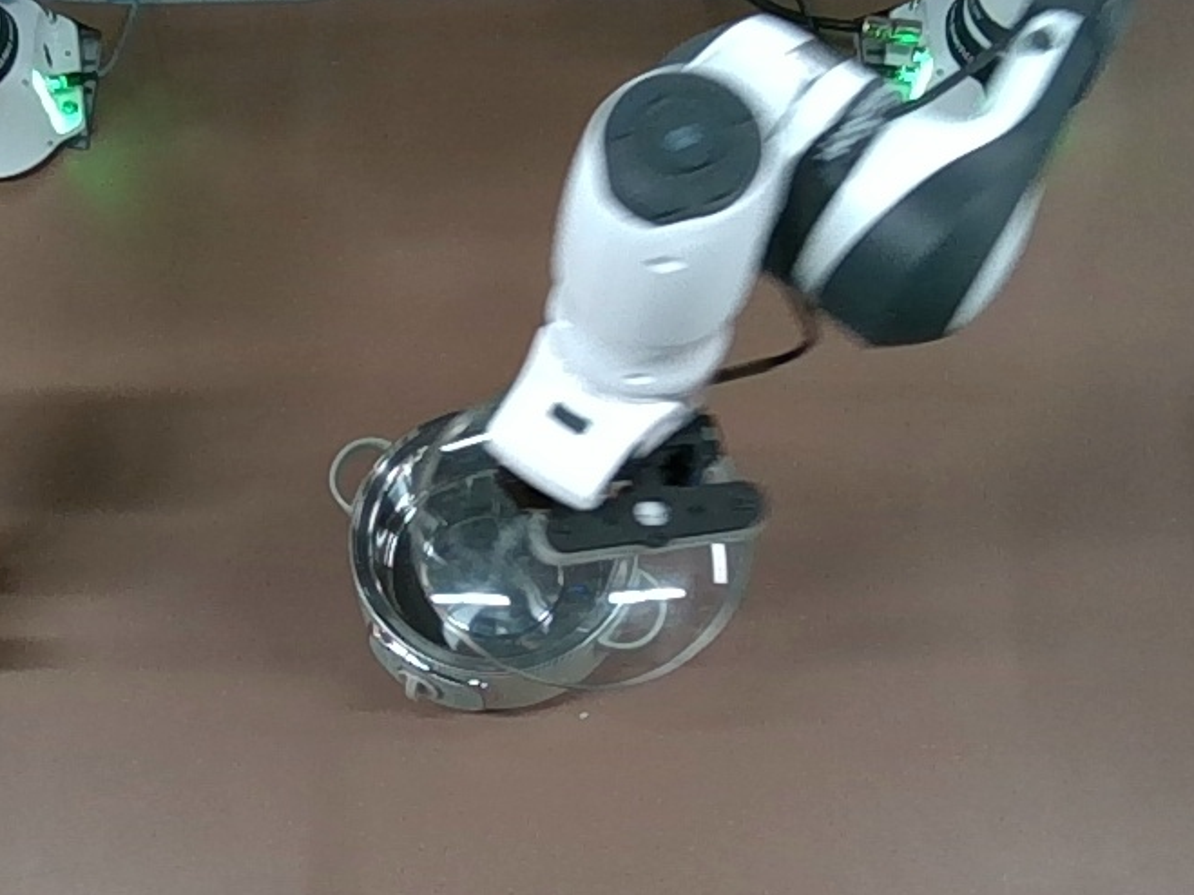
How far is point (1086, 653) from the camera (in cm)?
107.6
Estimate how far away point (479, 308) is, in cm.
120.8
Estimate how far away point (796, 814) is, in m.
1.029
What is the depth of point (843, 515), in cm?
112.8
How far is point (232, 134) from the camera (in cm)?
128.4
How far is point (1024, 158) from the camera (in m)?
0.502
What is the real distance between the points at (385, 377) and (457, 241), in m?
0.167
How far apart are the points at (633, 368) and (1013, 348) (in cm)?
79.1
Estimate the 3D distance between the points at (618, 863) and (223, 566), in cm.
45.0
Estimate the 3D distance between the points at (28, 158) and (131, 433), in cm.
35.1
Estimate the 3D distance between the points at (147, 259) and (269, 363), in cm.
17.9
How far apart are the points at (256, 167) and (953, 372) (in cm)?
74.9
